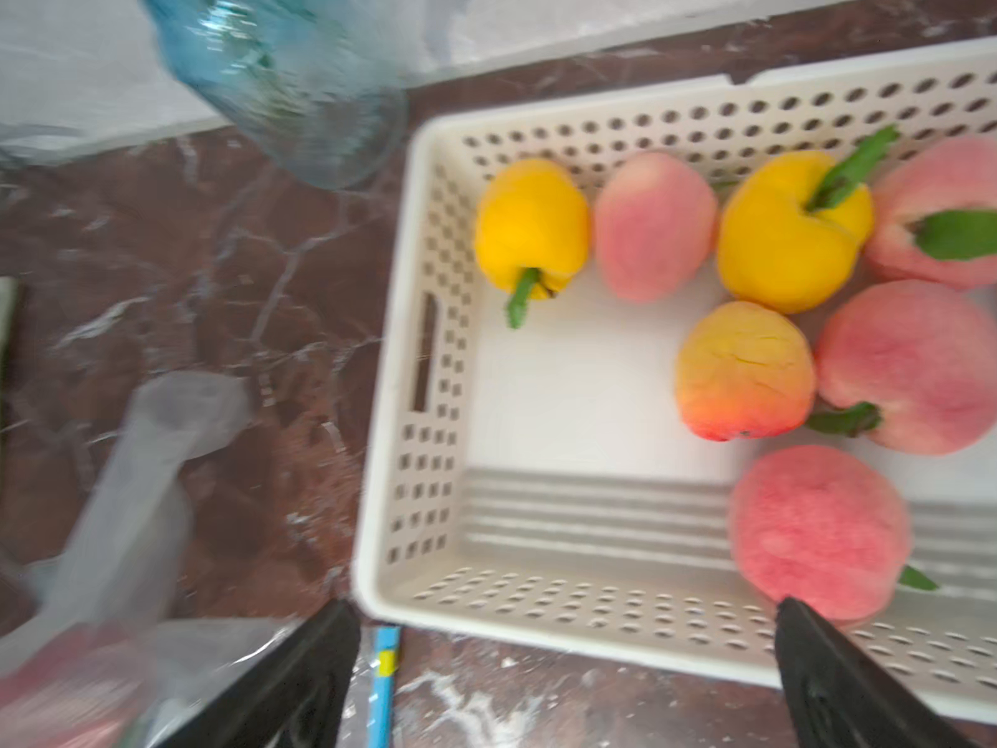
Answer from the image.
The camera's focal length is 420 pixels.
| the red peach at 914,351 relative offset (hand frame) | right: 6.0 inches; up: 0.6 inches; forward: 4.2 inches |
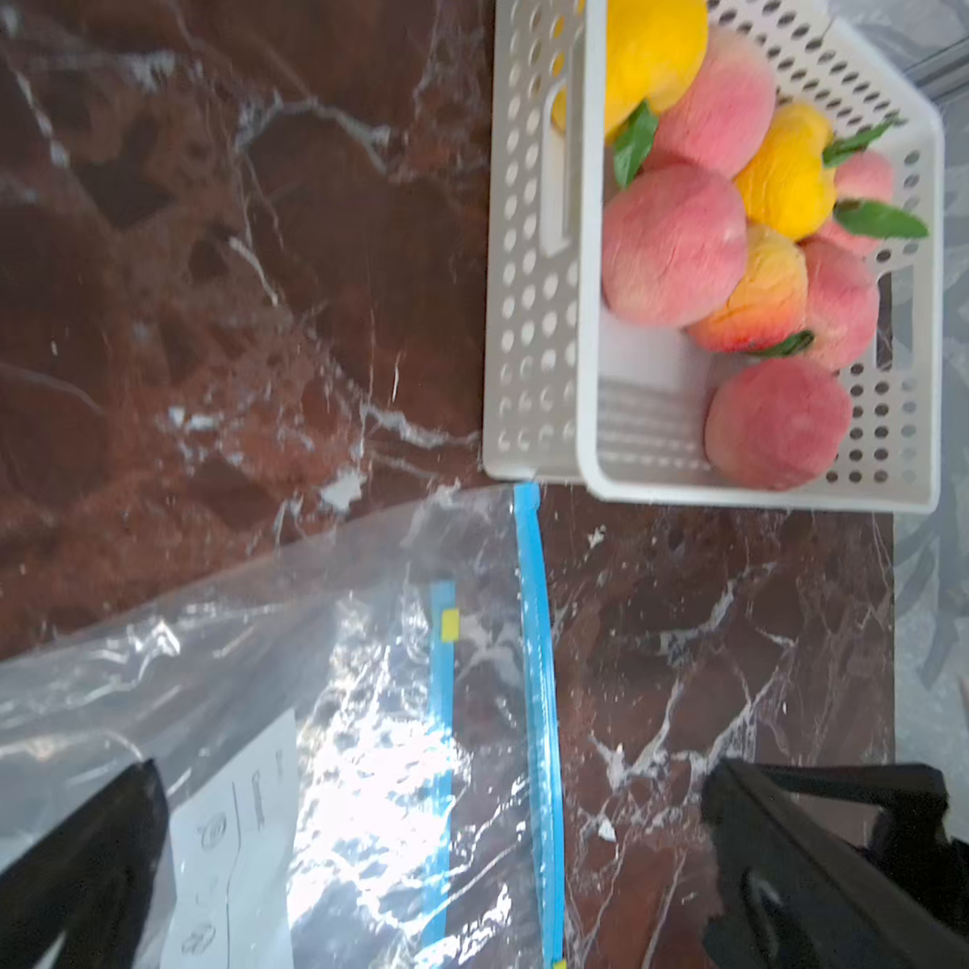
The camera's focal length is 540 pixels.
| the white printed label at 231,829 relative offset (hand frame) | left: 3.1 inches; down: 4.7 inches; forward: 2.7 inches |
